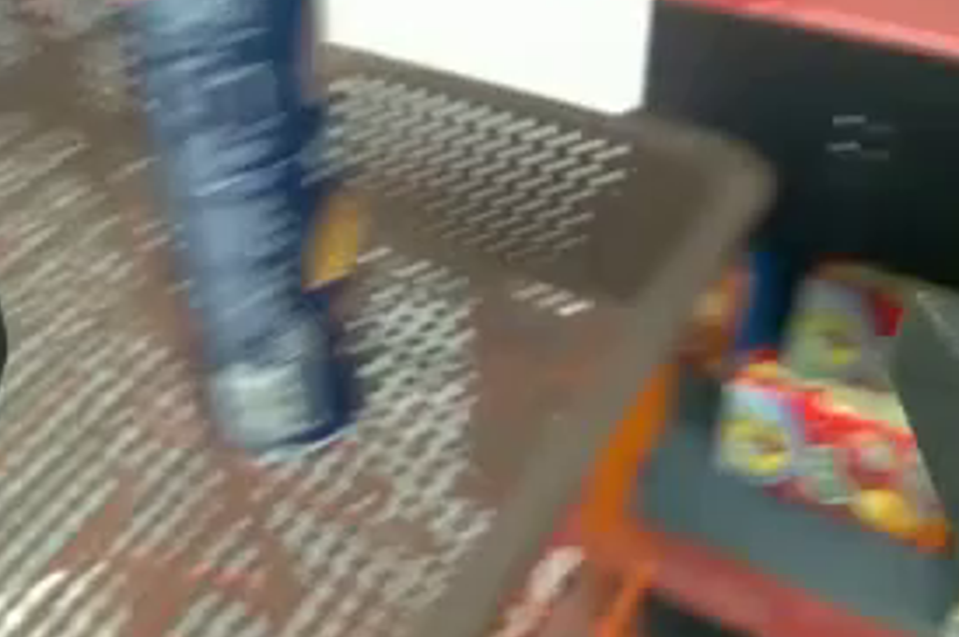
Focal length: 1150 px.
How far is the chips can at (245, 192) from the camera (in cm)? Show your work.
Actual size ≈ 5.3 cm
Edges: (164, 199), (328, 186)
Size in pixels = sqrt((328 - 164)^2 + (199 - 186)^2) = 165 px
Depth = focal length * actual size / size in pixels = 1150 * 5.3 / 165 = 36.9 cm
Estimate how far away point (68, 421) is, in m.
0.51
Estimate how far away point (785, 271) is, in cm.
79.9
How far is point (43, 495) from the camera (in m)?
0.47
